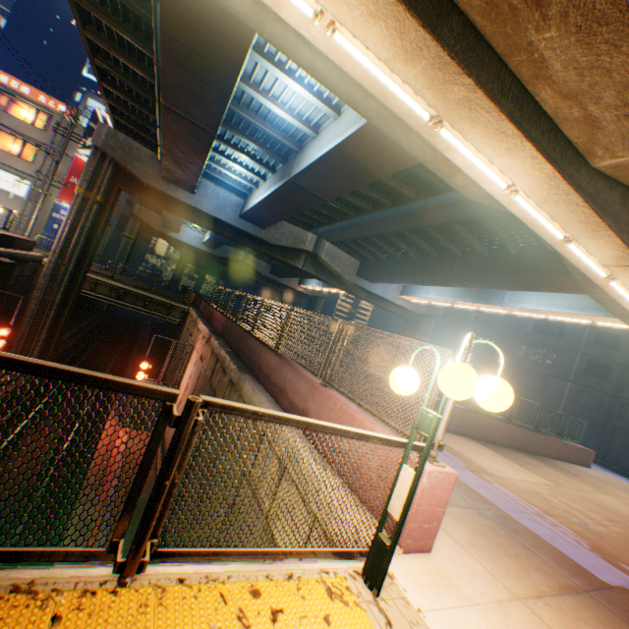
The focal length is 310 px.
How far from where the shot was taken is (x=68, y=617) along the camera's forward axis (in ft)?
5.41

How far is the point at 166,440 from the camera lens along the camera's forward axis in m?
15.3

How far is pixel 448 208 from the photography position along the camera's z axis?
52.5ft

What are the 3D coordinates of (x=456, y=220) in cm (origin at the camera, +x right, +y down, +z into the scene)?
(690, -456, 1529)

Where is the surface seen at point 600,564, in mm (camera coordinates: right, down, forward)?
(4419, 3859, 4852)

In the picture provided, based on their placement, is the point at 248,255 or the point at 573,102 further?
the point at 248,255

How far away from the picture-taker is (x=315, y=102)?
10.5 m

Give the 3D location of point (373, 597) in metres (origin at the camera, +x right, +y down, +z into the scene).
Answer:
(0.48, 2.30, 2.56)

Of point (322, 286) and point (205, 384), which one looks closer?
point (205, 384)

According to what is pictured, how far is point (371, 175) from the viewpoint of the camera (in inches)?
441

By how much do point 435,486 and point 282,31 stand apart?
25.5ft

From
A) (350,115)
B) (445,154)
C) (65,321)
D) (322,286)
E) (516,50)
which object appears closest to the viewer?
(516,50)

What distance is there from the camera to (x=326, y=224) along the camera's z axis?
74.7 ft

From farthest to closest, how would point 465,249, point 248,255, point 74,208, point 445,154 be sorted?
point 248,255
point 74,208
point 465,249
point 445,154

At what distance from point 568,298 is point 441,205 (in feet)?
30.8

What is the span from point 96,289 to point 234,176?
1430 centimetres

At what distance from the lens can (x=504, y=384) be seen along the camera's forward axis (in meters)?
2.47

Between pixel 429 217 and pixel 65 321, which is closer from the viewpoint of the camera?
pixel 429 217

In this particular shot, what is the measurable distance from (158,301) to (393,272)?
59.8 feet

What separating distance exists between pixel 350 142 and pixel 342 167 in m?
1.64

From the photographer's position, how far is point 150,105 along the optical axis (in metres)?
15.4

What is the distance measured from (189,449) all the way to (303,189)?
46.0 ft

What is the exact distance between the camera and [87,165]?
774 inches
